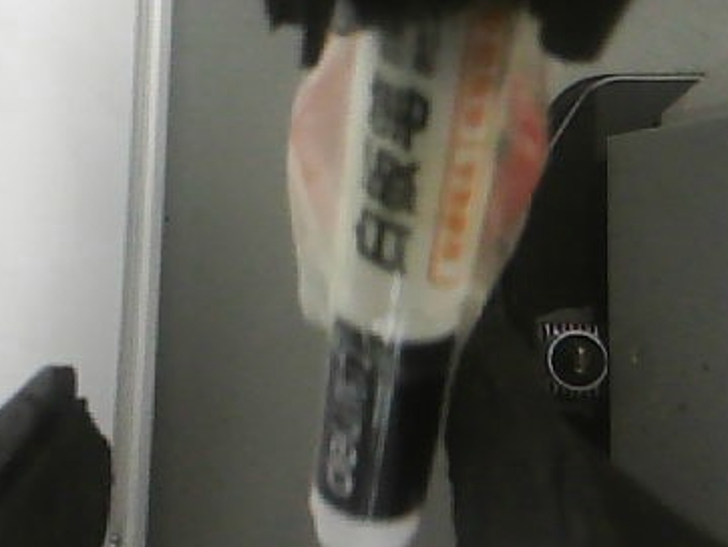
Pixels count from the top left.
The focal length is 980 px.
How much distance separates the camera from the spot at pixel (491,282)? No need to be exact. Write numbers in words.
=> twelve centimetres
what is distance of the spot at pixel (167,447) to the camera
No need to be exact. Write numbers in words.
=> one hundred five centimetres
Find the distance between the spot at pixel (596,328) and the spot at pixel (395,336). No need to be exact. Write numbers in words.
=> eighty centimetres
How far does the camera sit from the spot at pixel (596,328)? No need to be exact. Write numbers in words.
=> eighty-eight centimetres
Can you tell how far the spot at pixel (395,336) is from the camera? No need to be exact. Write numbers in words.
=> eleven centimetres
